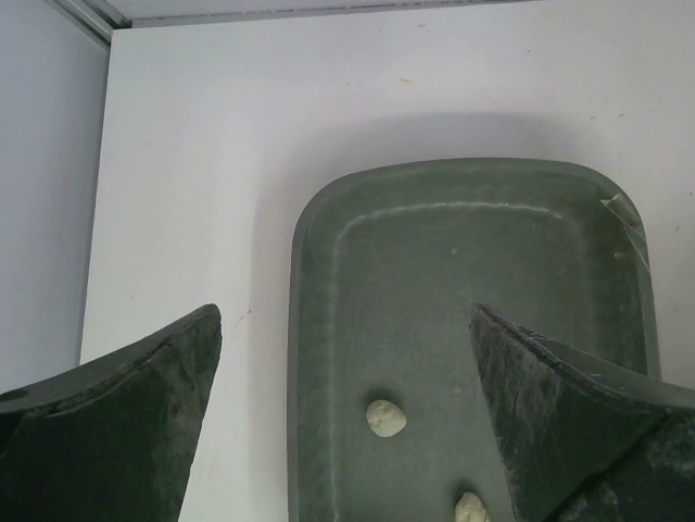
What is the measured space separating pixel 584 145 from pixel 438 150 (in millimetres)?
125

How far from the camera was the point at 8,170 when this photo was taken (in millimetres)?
377

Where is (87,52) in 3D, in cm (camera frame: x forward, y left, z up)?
(45.3, 28.6, 22.7)

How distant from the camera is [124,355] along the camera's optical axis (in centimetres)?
9.8

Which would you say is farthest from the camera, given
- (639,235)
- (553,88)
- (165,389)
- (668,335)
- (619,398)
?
(553,88)

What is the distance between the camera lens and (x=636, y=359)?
0.294 metres

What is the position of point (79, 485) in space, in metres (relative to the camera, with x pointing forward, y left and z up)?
(0.072, 0.046, -0.038)

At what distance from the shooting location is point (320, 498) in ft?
1.159

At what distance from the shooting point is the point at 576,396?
3.19 inches

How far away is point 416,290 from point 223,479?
0.248 meters

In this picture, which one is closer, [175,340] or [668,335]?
[175,340]

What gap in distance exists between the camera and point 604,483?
0.073 meters

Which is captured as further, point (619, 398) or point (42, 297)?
point (42, 297)

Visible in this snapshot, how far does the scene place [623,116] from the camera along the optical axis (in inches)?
14.13

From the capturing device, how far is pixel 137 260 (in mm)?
425

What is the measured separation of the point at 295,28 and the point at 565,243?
328 millimetres

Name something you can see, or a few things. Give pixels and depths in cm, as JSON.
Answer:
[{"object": "dark grey tray", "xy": [467, 273], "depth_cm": 36.6}]

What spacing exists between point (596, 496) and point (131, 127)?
1.622 ft
